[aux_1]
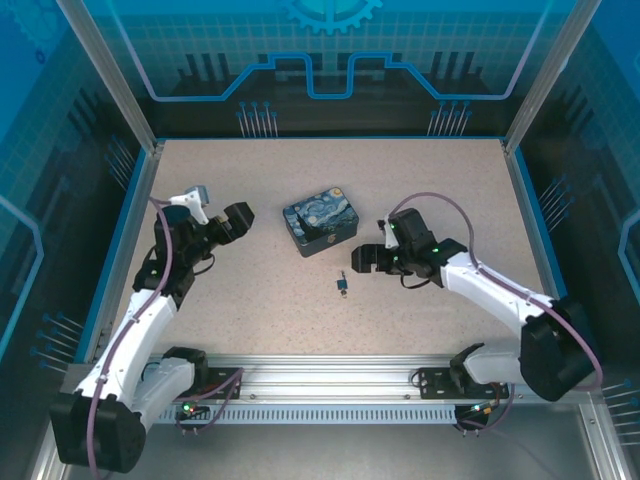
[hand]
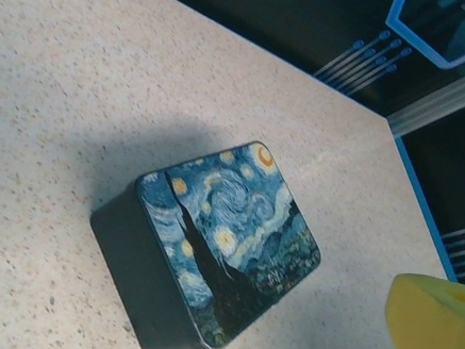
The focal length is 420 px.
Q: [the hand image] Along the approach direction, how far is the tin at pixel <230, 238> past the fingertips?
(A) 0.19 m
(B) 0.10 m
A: (A) 0.19 m
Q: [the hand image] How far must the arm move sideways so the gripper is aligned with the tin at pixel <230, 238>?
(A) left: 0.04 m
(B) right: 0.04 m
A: (B) right: 0.04 m
